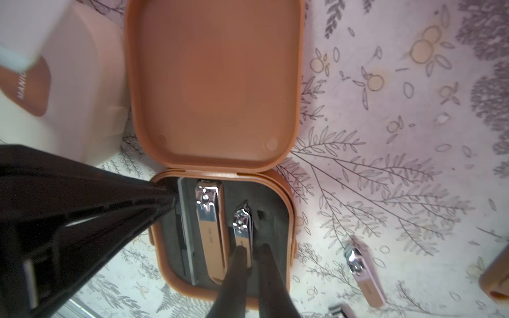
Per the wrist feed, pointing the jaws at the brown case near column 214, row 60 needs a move up.
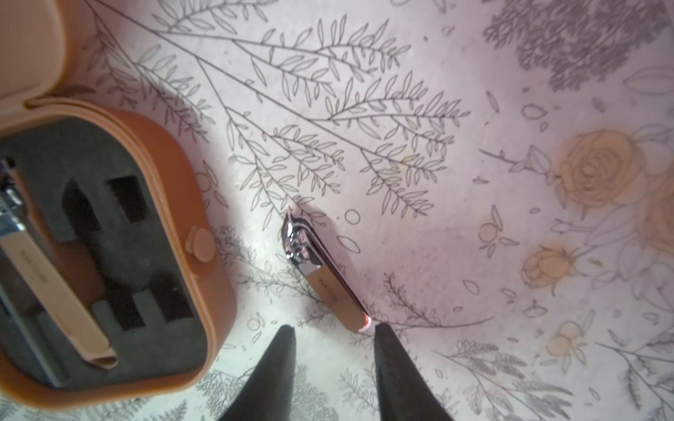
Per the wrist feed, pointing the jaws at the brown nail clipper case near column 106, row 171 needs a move up.
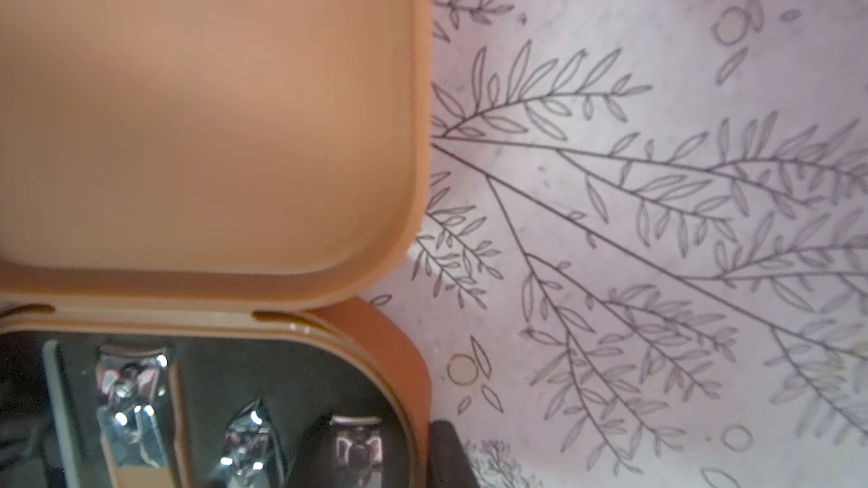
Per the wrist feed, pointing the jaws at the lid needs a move up.
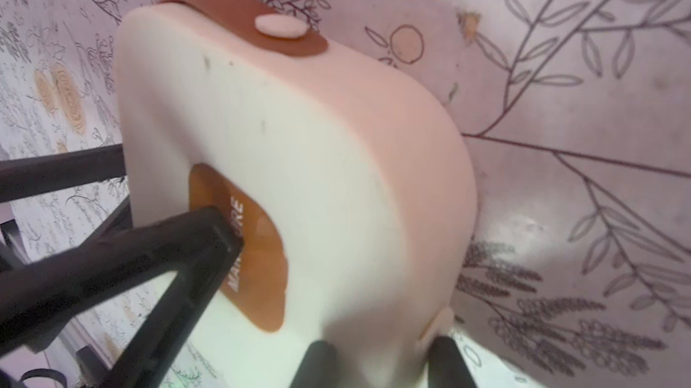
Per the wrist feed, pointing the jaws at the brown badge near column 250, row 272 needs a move up.
